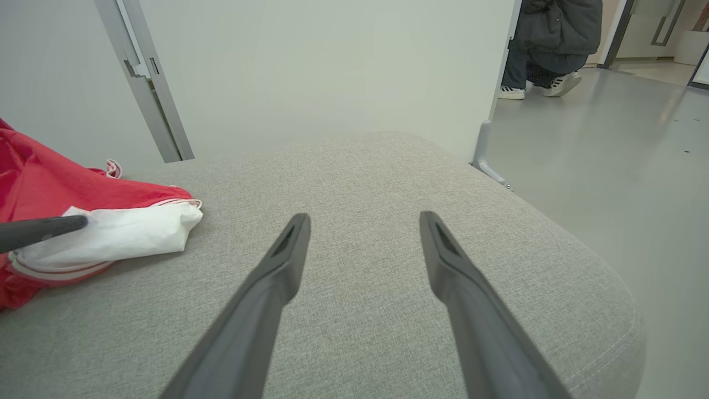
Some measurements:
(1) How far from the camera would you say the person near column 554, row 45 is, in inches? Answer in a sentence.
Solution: The estimated depth of the person near column 554, row 45 from the camera is 72.2 in.
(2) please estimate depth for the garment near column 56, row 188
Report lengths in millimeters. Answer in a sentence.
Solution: Seen from the camera, the garment near column 56, row 188 lies at a depth of 262 mm.
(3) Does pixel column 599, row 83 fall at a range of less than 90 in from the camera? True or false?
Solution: false
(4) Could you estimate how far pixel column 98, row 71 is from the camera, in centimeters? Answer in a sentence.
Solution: Looking through the camera, pixel column 98, row 71 is about 58.5 cm away.
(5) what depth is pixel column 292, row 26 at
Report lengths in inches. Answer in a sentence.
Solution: Seen from the camera, pixel column 292, row 26 lies at a depth of 25.9 in.
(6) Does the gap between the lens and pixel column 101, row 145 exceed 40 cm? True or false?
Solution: true
